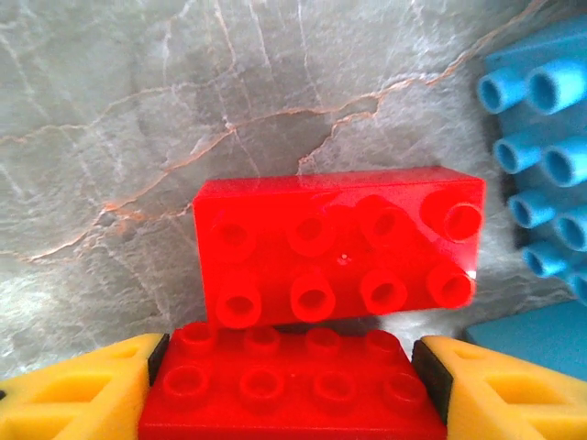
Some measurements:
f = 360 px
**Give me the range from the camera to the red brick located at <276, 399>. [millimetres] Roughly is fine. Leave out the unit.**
73

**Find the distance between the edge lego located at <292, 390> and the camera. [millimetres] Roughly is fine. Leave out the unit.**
78

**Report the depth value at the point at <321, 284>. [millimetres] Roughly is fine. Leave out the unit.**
78

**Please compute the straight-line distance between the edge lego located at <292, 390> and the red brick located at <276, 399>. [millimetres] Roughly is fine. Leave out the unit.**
6

